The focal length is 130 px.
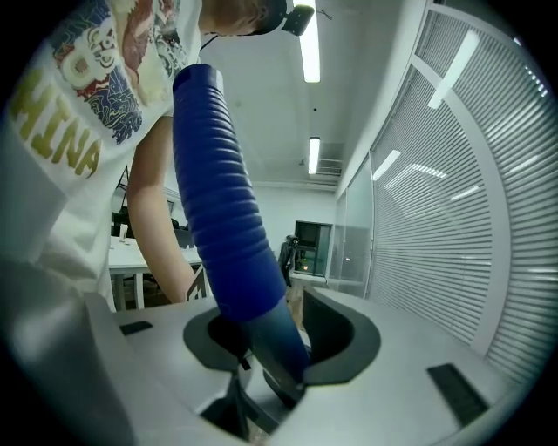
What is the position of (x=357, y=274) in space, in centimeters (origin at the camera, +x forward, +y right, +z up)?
(159.4, 104.3, -71.2)

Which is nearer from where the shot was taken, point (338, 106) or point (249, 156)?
point (338, 106)

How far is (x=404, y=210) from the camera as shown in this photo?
85.3 cm

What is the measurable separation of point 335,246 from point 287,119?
3591 mm

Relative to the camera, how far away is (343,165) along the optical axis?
132.69 inches

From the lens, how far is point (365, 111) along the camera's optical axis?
5.298 ft

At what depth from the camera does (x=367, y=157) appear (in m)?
1.777

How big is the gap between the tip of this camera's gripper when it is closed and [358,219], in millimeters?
2284

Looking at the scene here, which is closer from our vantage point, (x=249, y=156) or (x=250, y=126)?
(x=250, y=126)

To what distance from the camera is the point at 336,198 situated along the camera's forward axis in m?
4.153

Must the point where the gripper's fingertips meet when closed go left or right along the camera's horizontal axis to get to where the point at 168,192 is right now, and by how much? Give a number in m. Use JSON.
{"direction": "left", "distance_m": 3.889}

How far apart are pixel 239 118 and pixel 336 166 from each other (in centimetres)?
298.7

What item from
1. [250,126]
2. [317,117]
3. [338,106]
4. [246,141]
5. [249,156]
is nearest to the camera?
[338,106]

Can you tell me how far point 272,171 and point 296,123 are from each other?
7.593 ft

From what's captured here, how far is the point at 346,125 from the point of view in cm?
244.6

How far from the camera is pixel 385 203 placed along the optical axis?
118.2cm

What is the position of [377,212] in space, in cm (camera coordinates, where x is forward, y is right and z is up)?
(135.0, 113.2, 12.9)

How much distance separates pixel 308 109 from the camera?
223.9cm

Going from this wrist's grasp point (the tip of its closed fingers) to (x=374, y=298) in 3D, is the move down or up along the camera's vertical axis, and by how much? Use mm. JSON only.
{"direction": "down", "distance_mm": 684}

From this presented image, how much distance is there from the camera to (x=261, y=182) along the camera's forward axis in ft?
15.524

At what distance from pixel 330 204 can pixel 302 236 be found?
4.735 ft

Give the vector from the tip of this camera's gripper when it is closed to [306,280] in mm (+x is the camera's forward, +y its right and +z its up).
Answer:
(3530, 728, -1643)

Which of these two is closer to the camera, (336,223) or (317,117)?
(317,117)

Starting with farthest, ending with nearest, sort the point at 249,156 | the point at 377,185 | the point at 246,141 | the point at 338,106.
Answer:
the point at 249,156
the point at 246,141
the point at 338,106
the point at 377,185

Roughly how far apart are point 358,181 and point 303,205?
2.297 metres

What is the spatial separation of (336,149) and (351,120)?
3.240 ft

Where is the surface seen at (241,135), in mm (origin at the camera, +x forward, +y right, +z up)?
(3239, -1150, 2481)
